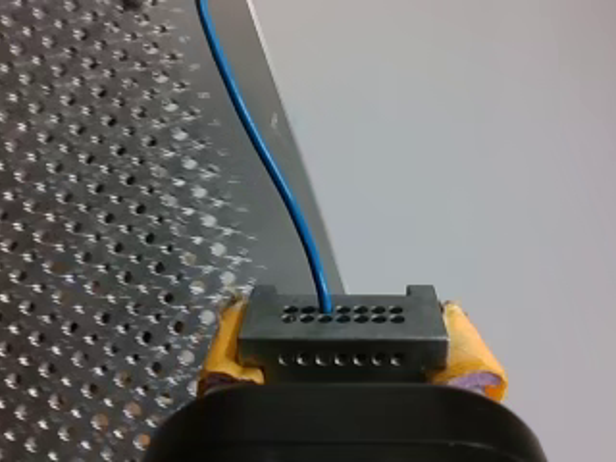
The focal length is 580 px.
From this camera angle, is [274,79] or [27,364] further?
[274,79]

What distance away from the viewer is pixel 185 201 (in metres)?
0.38

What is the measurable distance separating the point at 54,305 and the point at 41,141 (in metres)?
0.10

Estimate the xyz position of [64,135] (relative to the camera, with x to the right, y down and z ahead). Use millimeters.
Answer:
(-155, -61, 381)

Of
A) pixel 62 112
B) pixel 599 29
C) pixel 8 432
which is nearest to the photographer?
pixel 8 432

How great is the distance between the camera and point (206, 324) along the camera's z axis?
1.228 ft

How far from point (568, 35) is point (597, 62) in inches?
1.19

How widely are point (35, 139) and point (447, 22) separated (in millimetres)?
295

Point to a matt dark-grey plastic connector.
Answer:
(343, 333)

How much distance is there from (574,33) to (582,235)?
0.15m

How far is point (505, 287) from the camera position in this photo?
1.349 feet

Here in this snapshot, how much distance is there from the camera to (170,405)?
1.203 feet

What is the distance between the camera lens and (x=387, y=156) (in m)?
0.41

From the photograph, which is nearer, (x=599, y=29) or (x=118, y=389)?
(x=118, y=389)

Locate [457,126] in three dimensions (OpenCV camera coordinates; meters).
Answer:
(0.109, -0.076, 0.420)

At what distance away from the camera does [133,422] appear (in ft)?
1.19

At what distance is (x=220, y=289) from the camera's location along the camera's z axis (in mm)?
378

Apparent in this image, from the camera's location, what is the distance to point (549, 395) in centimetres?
40.9
